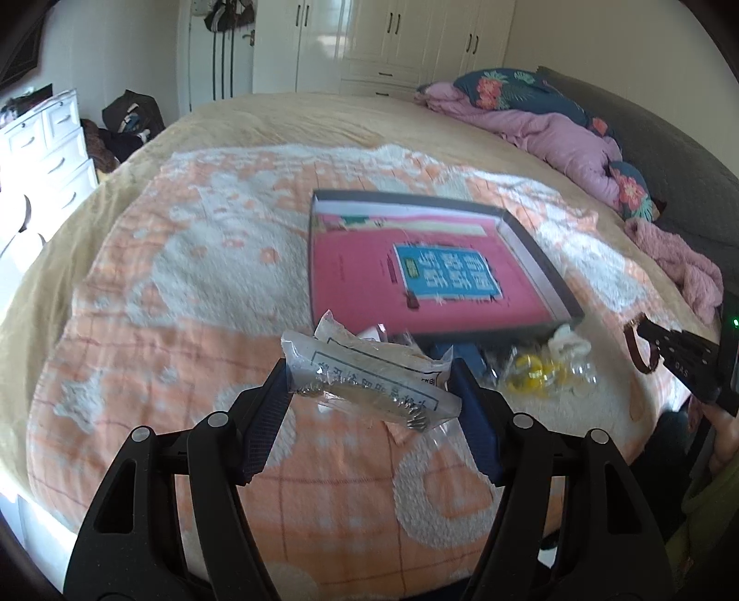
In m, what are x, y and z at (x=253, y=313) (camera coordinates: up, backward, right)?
(-0.017, -0.250, -0.108)

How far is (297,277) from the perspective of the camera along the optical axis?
0.293 m

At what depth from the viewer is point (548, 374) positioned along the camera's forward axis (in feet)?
0.700

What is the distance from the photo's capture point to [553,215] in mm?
513

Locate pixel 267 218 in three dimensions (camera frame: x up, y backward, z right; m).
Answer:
(0.101, -0.352, -0.135)

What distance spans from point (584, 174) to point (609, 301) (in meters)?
0.828

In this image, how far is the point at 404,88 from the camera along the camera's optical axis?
215.1 cm

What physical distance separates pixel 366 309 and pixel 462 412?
0.187m

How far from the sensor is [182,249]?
0.957 feet

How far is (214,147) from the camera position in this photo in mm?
552

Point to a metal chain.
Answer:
(370,377)

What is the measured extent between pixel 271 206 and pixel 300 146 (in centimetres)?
27.3

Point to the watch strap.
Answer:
(640, 347)

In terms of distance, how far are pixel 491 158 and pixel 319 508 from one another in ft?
3.168

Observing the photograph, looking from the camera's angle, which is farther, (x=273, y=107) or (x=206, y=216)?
(x=273, y=107)

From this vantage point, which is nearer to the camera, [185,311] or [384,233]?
[185,311]

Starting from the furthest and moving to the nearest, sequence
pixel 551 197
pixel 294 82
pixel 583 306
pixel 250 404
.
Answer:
1. pixel 294 82
2. pixel 551 197
3. pixel 583 306
4. pixel 250 404

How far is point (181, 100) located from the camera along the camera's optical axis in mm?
2102

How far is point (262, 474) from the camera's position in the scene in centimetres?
15.6
